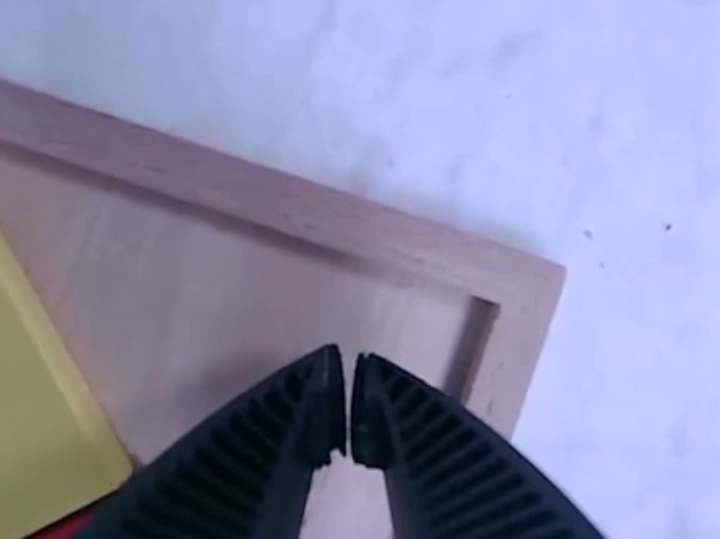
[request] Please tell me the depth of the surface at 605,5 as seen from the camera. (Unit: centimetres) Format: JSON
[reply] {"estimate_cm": 14}
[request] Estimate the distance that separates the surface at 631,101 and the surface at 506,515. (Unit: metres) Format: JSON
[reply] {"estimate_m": 0.08}
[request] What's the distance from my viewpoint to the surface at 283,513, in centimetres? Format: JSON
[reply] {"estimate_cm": 10}
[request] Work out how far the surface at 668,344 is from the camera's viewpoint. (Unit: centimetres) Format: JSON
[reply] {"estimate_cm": 14}
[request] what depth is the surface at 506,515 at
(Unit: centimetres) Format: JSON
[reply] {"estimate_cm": 9}
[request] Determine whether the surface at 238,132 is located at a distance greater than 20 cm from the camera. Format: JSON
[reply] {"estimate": false}
